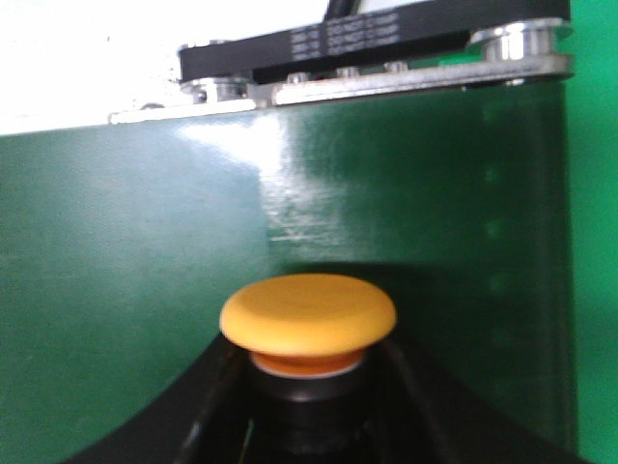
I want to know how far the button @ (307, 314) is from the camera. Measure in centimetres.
9.1 cm

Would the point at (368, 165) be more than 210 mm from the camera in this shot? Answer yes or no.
no

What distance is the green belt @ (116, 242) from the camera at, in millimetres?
142 mm

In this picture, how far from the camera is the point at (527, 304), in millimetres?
131 mm

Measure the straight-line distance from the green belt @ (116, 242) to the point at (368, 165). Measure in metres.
0.077 m

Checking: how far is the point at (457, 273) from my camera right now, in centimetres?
13.2 cm

